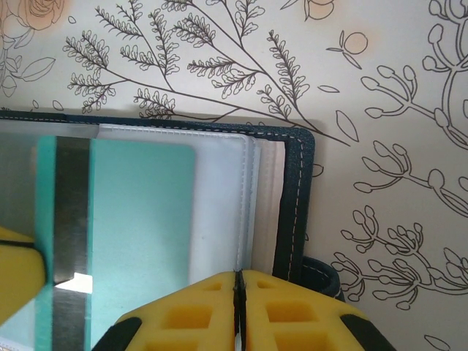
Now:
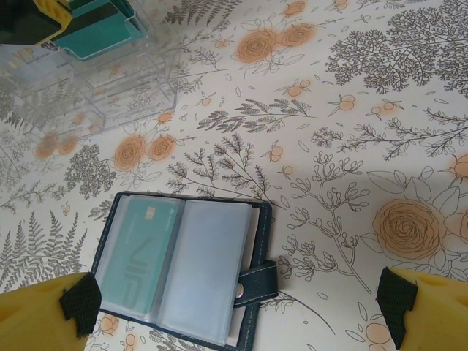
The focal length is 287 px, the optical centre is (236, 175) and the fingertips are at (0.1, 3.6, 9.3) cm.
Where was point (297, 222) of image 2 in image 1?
[380, 178]
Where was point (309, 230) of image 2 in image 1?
[411, 198]
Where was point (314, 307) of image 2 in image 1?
out of view
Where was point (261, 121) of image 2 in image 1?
out of view
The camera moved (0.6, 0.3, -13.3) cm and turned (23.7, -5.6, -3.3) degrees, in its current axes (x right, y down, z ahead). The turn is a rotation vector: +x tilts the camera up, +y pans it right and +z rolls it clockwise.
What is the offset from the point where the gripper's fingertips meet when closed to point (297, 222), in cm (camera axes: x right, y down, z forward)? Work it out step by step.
In image 1: (380, 178)
Lens distortion: small
With the camera's turn undone = (380, 178) rotated by (-23.7, 5.6, 3.3) degrees = (431, 320)
Parallax in x = 431 - 297 = 134 px
Pixels from centre = 431 - 236 = 195 px
Depth = (focal length * move right - pixels from centre * move ahead) / parallax = (287 * 0.6 - 195 * (-13.3)) / 134 = (172.2 - (-2593.5)) / 134 = 2765.7 / 134 = 20.6 cm
Right of the camera = (x - centre x) * depth / focal length = (297 - 236) * 20.6 / 287 = 4.4 cm
Down from the camera = (y - centre y) * depth / focal length = (222 - 175) * 20.6 / 287 = 3.4 cm
Offset = (right, down, depth) - fingertips = (4.4, 3.4, 20.6) - (0.1, 3.6, 9.3) = (4.3, -0.2, 11.3) cm
Between the fingers? no
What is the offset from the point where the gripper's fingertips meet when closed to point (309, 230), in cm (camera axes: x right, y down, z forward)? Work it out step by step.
In image 1: (411, 198)
Lens distortion: small
With the camera's turn undone = (411, 198) rotated by (-23.7, 5.6, 3.3) degrees = (477, 351)
Parallax in x = 477 - 309 = 168 px
Pixels from centre = 477 - 236 = 241 px
Depth = (focal length * move right - pixels from centre * move ahead) / parallax = (287 * 0.6 - 241 * (-13.3)) / 168 = (172.2 - (-3205.3)) / 168 = 3377.5 / 168 = 20.1 cm
Right of the camera = (x - centre x) * depth / focal length = (309 - 236) * 20.1 / 287 = 5.1 cm
Down from the camera = (y - centre y) * depth / focal length = (230 - 175) * 20.1 / 287 = 3.9 cm
Offset = (right, down, depth) - fingertips = (5.1, 3.9, 20.1) - (0.1, 3.6, 9.3) = (5.0, 0.3, 10.8) cm
Between the fingers? no
